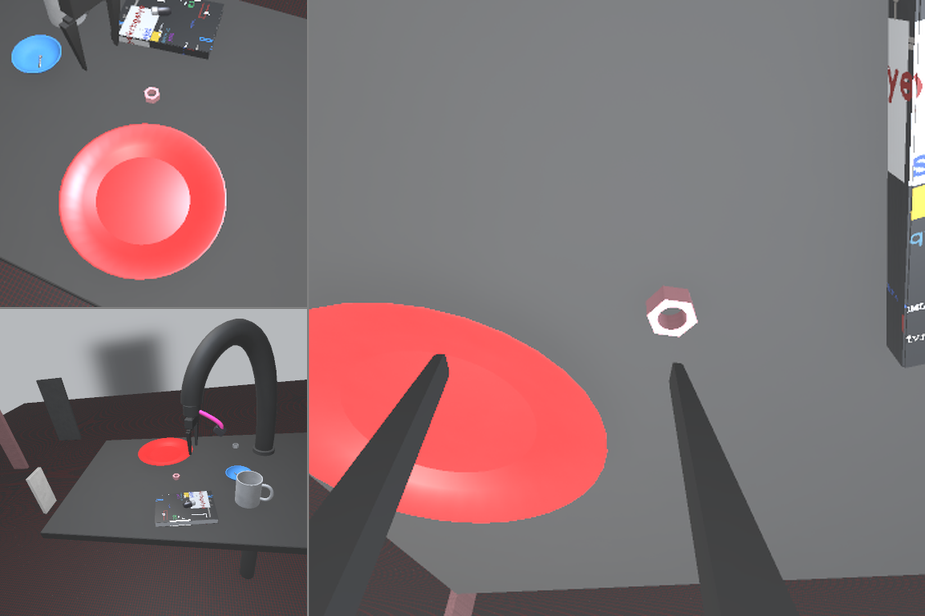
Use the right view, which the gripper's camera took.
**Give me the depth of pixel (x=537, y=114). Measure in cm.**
18.8

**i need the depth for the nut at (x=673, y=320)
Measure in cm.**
25.5

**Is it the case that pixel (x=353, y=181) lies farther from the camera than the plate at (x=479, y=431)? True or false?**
false

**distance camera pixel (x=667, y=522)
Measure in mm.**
428

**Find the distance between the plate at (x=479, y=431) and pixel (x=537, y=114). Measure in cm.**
24.6

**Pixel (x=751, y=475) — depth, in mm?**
370

